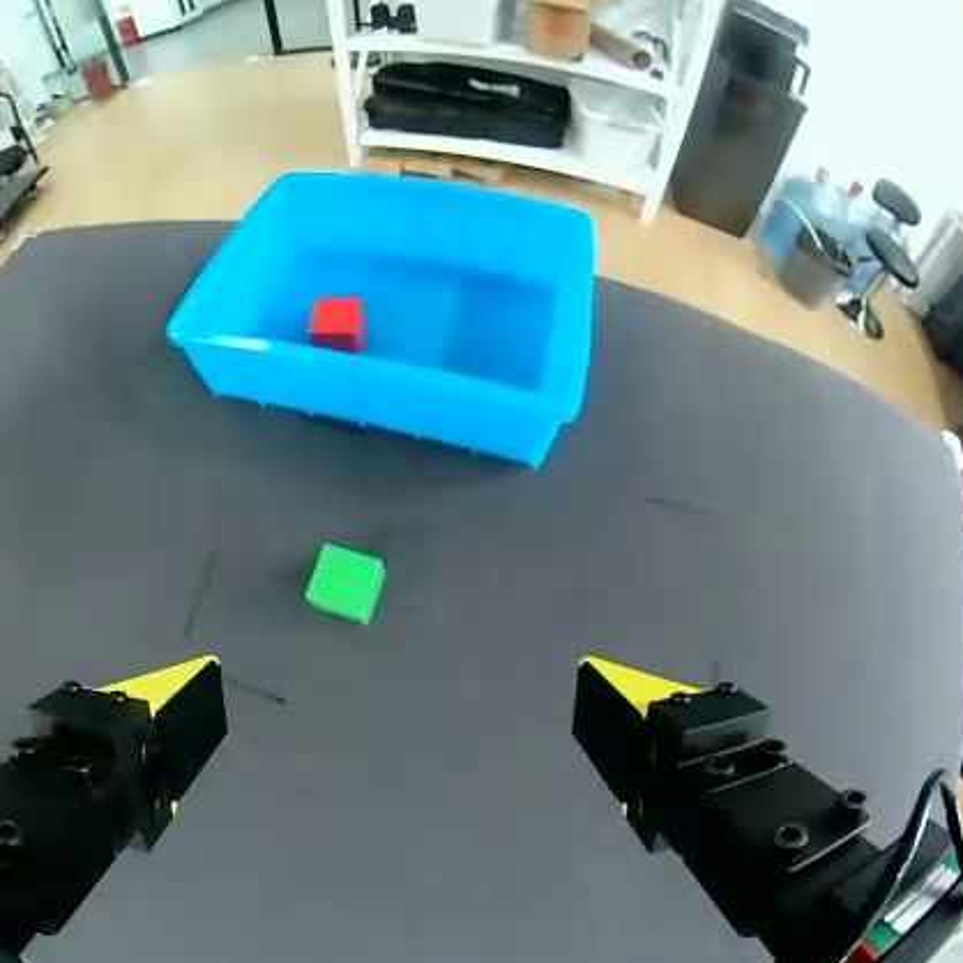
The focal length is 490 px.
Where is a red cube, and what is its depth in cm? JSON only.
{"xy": [337, 323], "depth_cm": 28.5}
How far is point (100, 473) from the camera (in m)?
0.285
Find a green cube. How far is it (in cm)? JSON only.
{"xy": [346, 577], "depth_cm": 23.2}
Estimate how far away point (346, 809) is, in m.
0.214
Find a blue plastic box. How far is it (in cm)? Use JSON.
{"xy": [475, 277], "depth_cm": 33.4}
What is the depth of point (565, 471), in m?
0.280
